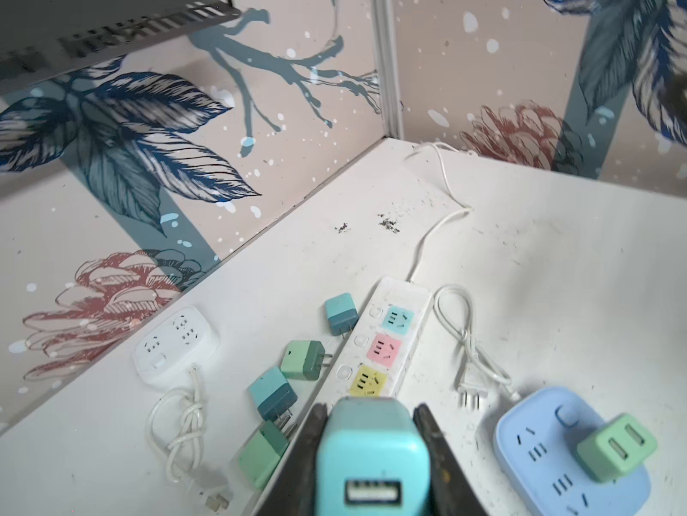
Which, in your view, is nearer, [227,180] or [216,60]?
[216,60]

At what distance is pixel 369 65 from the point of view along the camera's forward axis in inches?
28.14

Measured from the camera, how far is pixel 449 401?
0.320 metres

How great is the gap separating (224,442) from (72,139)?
42.6 centimetres

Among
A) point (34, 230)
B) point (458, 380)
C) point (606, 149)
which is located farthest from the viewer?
point (606, 149)

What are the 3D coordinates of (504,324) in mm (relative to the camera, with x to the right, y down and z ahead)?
(211, 80, 363)

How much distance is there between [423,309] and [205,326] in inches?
12.39

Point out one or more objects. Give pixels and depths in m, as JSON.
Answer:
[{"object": "teal plug", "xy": [371, 450], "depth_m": 0.064}, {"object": "white power strip", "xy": [387, 343], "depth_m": 0.353}]

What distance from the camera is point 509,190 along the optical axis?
1.744 ft

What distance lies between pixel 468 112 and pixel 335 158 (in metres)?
0.335

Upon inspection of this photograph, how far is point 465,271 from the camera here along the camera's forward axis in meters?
0.433

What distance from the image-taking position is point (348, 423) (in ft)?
0.233

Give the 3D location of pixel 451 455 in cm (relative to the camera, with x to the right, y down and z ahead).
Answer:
(2.6, 4.5, 6.9)

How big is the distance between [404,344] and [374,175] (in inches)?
17.07

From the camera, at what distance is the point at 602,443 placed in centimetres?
20.3

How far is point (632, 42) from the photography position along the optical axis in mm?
394

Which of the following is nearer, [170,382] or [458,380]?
[458,380]

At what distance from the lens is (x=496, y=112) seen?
601 millimetres
